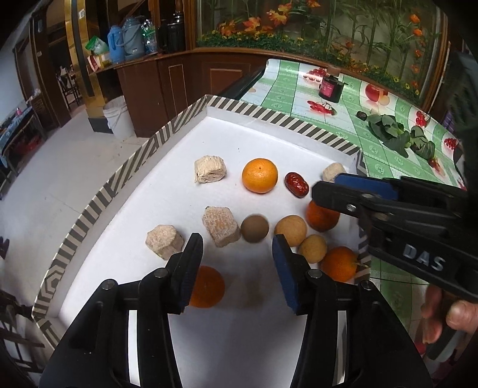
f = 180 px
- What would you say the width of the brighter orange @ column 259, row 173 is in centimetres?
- It measures about 3.3 cm.
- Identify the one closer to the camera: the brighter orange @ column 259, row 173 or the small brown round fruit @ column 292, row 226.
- Looks like the small brown round fruit.
